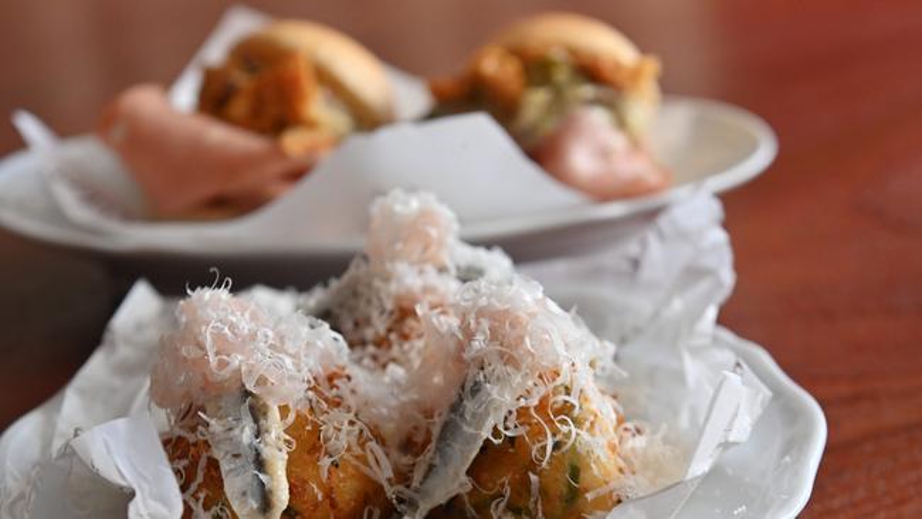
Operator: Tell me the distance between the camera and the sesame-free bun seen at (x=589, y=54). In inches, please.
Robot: 27.8 inches.
